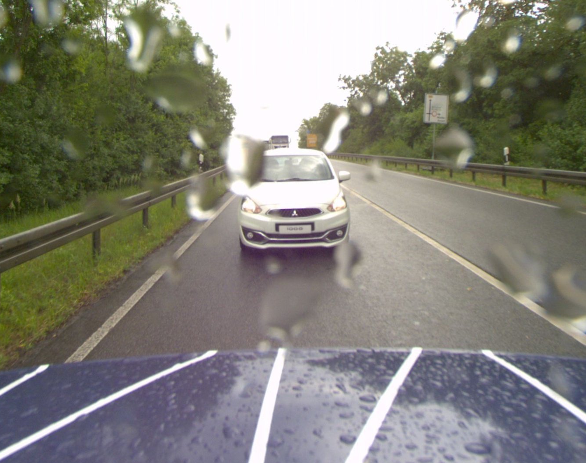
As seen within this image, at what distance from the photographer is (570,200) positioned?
10954 millimetres

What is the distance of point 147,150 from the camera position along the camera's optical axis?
15550 millimetres

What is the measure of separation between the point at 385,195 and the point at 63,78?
10252 mm

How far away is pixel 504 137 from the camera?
17317 mm

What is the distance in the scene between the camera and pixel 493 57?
18.5m

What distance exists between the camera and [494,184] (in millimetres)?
15661

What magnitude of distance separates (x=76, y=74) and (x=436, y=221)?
10694mm

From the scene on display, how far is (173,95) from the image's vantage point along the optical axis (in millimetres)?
22023

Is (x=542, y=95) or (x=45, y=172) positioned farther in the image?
(x=542, y=95)

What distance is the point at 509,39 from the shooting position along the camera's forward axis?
798 inches

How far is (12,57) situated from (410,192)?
12.8 m

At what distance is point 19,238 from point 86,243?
12.5 feet

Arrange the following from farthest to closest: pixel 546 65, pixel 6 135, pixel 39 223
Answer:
pixel 546 65 > pixel 39 223 > pixel 6 135

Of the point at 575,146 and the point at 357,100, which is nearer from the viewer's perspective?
the point at 575,146

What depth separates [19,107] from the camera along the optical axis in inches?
339

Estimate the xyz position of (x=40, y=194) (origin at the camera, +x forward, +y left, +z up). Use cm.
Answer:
(857, 552, 81)

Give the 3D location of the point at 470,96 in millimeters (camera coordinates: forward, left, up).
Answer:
(23612, -10911, 8265)

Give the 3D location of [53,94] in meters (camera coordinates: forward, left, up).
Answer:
(10.63, 6.86, 3.86)

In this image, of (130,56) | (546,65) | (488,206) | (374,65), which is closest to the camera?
(488,206)

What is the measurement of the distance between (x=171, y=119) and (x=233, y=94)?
95.2 feet

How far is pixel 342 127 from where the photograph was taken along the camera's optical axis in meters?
61.1

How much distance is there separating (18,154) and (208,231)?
4.55 m

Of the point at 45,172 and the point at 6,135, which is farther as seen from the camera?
the point at 45,172
